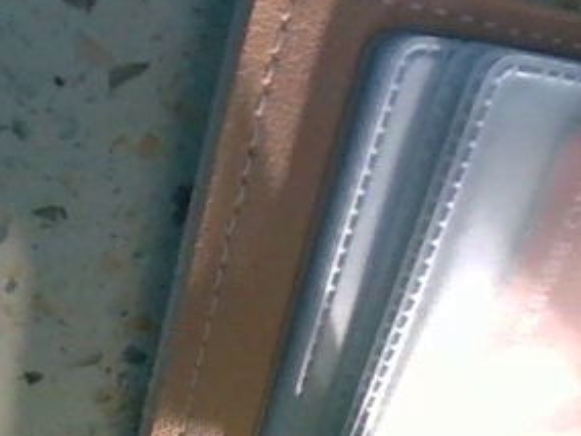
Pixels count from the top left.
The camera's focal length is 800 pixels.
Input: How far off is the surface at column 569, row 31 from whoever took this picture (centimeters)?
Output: About 8.0 centimeters.
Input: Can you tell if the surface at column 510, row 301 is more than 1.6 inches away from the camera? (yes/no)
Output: yes
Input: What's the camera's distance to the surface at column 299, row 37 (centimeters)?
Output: Approximately 6.9 centimeters.
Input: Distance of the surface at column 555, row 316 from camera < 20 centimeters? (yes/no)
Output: yes
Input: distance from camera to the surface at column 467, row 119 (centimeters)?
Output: It's about 7.3 centimeters away.
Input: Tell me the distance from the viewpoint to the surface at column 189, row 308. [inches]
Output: The depth is 3.1 inches.
